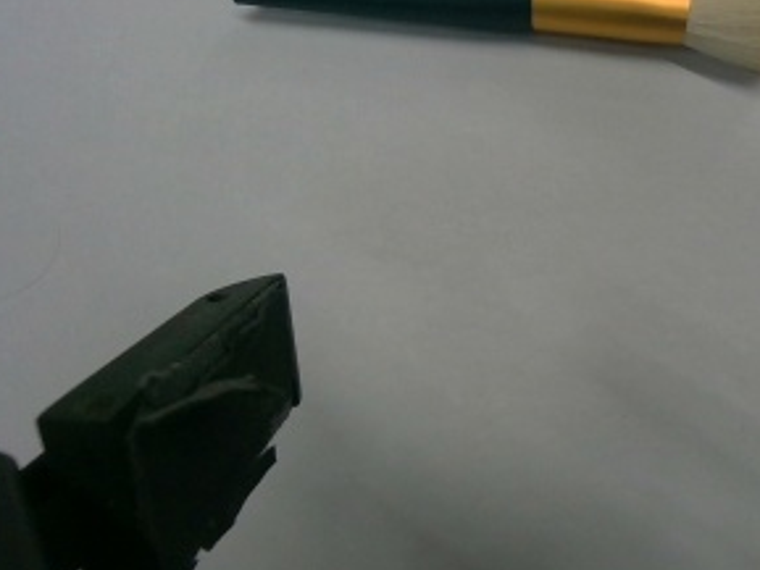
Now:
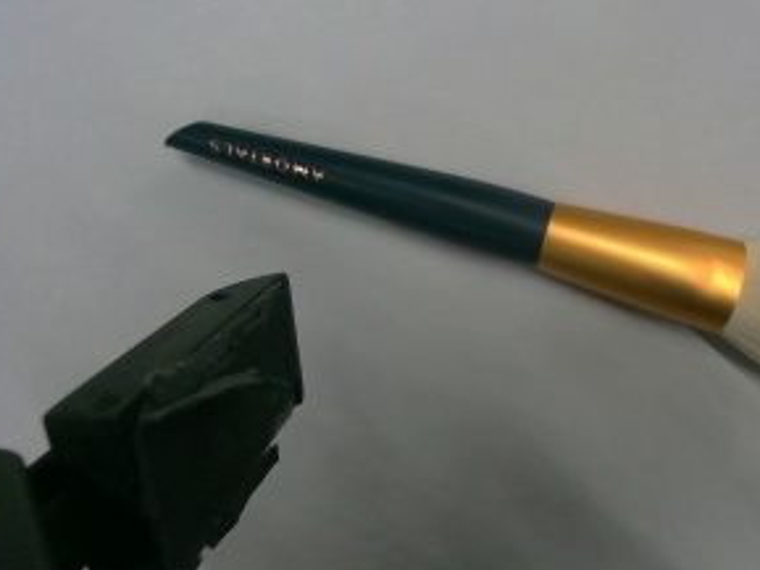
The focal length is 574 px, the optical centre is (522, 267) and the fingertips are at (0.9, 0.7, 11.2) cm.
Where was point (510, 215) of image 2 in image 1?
out of view
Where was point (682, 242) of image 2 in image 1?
out of view
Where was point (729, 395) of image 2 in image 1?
[704, 109]
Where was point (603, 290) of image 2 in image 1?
[586, 29]
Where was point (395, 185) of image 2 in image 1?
out of view
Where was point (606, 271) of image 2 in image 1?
[585, 9]
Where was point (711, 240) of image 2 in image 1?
out of view
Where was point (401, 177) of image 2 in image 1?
out of view
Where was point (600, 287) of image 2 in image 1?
[583, 26]
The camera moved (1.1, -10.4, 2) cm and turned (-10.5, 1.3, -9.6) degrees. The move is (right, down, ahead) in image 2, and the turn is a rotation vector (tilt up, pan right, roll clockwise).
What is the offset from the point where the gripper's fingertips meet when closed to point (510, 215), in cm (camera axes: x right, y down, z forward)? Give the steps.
Match in image 1: out of view, so can't triangulate
Estimated depth ≈ 13.5 cm
Right of the camera = (x - centre x) × depth / focal length = (510 - 522) × 13.5 / 574 = -0.3 cm
Down from the camera = (y - centre y) × depth / focal length = (215 - 267) × 13.5 / 574 = -1.2 cm
From the fingertips = (right, down, depth) - fingertips = (-0.3, -1.2, 13.5) - (0.9, 0.7, 11.2) = (-1.2, -1.9, 2.3) cm
Between the fingers? no
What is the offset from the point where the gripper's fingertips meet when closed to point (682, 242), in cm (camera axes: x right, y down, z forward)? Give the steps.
Match in image 1: out of view, so can't triangulate
Estimated depth ≈ 13.3 cm
Right of the camera = (x - centre x) × depth / focal length = (682 - 522) × 13.3 / 574 = 3.7 cm
Down from the camera = (y - centre y) × depth / focal length = (242 - 267) × 13.3 / 574 = -0.6 cm
From the fingertips = (right, down, depth) - fingertips = (3.7, -0.6, 13.3) - (0.9, 0.7, 11.2) = (2.8, -1.3, 2.1) cm
Between the fingers? no
